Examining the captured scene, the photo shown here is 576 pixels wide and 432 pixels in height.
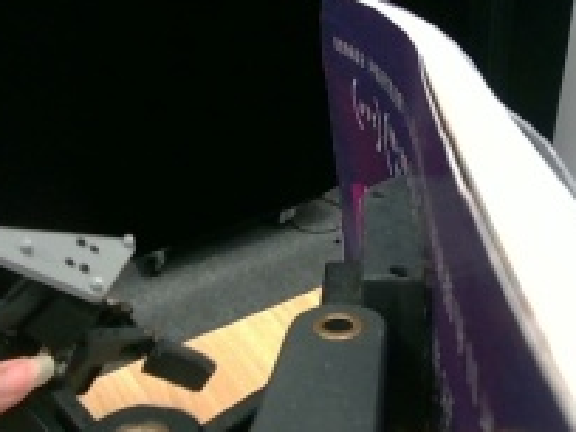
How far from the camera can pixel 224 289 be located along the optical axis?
1.63m

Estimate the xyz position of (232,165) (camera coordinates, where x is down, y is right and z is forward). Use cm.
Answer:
(-12.5, -12.8, 152.8)

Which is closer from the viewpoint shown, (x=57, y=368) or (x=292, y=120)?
(x=57, y=368)

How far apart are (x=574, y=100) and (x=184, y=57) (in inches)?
42.36

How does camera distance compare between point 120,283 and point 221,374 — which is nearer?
point 221,374

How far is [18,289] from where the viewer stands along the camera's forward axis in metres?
0.31

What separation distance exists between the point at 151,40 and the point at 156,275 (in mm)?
680

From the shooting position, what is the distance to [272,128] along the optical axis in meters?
1.54

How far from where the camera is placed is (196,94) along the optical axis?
4.553ft

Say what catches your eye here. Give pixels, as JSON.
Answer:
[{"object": "magazine", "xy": [461, 275]}]

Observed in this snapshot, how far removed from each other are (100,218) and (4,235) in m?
1.12

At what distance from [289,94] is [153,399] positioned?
114.7cm

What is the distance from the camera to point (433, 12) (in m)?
1.55

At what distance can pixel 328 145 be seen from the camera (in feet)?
5.45

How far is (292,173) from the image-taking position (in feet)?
5.37

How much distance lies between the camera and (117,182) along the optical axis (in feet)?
4.53

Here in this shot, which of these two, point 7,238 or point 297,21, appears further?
point 297,21

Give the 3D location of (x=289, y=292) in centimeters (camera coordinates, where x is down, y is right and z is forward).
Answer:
(19.2, 0.9, 158.5)
